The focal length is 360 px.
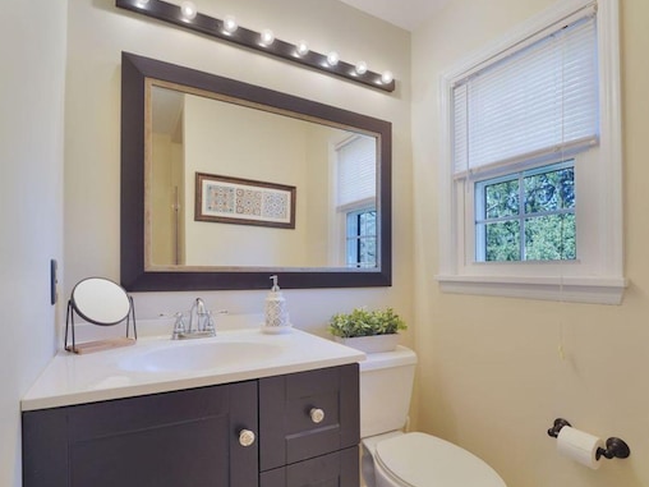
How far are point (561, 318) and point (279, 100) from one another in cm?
146

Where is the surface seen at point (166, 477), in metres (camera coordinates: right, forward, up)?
(-0.36, 0.80, -0.54)

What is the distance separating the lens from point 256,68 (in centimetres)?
160

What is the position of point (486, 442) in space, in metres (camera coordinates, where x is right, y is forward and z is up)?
(0.72, 1.57, -0.88)

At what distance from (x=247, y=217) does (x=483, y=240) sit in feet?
3.61

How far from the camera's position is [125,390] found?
2.56 ft

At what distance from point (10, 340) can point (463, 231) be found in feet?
5.55

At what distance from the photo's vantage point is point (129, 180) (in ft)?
4.27

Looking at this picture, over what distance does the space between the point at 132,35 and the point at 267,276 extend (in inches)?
41.8

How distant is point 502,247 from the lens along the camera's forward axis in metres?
1.59

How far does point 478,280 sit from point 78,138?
1.68 meters

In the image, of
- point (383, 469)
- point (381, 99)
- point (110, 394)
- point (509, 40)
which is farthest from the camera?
point (381, 99)

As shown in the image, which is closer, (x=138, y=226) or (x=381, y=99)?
(x=138, y=226)

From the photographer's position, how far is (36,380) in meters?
0.81

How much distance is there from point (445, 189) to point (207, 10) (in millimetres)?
1332

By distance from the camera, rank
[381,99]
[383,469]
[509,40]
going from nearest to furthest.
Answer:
[383,469] < [509,40] < [381,99]

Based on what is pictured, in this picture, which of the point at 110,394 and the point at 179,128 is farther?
the point at 179,128

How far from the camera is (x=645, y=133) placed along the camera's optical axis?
1141mm

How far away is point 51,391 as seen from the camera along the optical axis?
2.42ft

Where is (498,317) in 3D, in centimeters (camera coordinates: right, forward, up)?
(75, 153, -32)

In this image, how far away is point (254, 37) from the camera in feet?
5.14

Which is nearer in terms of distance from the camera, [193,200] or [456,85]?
[193,200]

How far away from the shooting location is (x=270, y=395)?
94cm
